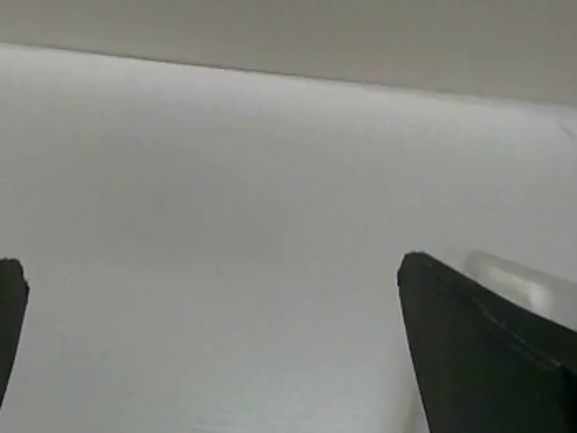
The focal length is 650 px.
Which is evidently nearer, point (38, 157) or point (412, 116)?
point (38, 157)

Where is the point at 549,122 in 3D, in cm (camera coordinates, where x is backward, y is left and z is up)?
(-55.5, -21.6, 7.8)

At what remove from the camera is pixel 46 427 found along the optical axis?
16.50 inches

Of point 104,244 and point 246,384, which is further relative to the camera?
point 104,244

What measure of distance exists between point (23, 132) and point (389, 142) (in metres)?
0.296

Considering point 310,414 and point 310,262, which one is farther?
point 310,262

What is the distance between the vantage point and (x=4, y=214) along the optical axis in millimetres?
477

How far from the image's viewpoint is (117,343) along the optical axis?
446 mm

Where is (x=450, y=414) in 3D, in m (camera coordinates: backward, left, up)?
(-0.120, -0.029, -0.035)

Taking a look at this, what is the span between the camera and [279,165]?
1.693ft

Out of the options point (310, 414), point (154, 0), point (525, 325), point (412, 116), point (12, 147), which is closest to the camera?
point (525, 325)

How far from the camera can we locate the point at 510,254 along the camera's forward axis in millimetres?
500

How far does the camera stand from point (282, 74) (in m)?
0.553

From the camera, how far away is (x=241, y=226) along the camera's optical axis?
0.491m

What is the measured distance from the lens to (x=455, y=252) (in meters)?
0.497

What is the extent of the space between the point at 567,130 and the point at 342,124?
18.6cm

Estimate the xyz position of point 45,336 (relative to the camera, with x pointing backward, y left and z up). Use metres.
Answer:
(-0.443, 0.169, -0.084)

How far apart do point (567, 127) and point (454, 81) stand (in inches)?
3.90

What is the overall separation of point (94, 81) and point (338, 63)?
20.6 centimetres

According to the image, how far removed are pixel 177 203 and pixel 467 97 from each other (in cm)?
26.1

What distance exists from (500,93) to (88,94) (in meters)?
0.349

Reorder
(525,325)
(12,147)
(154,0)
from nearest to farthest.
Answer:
1. (525,325)
2. (154,0)
3. (12,147)

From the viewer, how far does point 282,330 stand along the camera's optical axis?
1.513 ft
